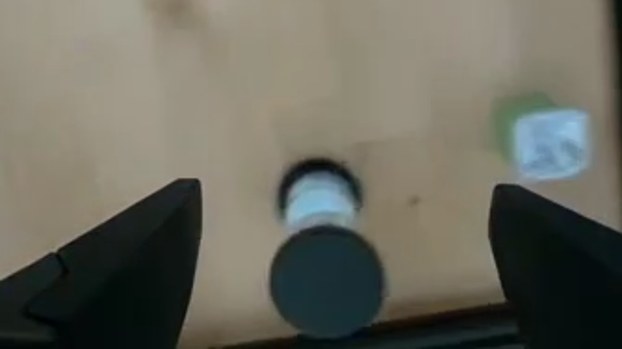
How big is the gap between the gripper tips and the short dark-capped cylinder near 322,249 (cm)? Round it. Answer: 13 cm
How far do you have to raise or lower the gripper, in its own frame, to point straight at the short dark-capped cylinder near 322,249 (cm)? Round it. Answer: down 8 cm
